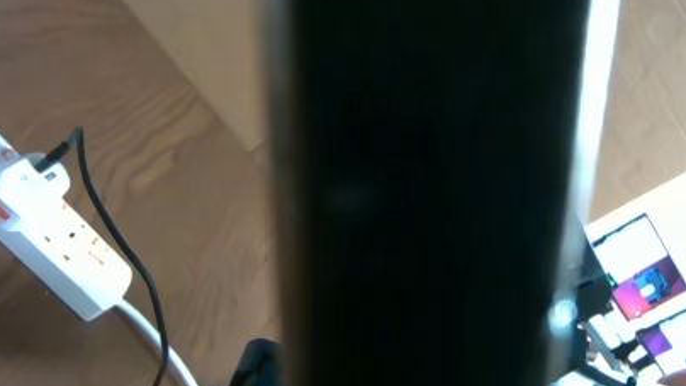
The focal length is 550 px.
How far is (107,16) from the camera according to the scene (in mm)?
799

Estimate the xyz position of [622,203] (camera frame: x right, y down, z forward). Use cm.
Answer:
(43.3, 1.7, 81.5)

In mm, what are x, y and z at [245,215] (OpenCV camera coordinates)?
(-137, 30, 816)

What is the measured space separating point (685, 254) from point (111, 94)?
3.595 meters

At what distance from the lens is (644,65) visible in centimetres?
72.0

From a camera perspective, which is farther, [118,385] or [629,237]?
[629,237]

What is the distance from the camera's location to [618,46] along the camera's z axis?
28.27 inches

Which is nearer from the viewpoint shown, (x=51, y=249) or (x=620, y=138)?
(x=51, y=249)

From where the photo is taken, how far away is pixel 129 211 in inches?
25.14

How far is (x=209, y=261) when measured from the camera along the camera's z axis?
0.703 meters

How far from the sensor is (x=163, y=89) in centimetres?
81.8

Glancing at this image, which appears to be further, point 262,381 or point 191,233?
point 191,233

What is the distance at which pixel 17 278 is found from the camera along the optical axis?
0.497 m

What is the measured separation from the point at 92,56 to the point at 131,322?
0.355 m

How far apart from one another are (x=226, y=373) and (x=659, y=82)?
677 mm

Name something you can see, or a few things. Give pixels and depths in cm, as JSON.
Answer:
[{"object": "power strip", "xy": [19, 210], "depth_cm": 47.3}]

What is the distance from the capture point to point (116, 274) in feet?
1.792

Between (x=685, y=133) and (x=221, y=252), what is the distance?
67.0 centimetres
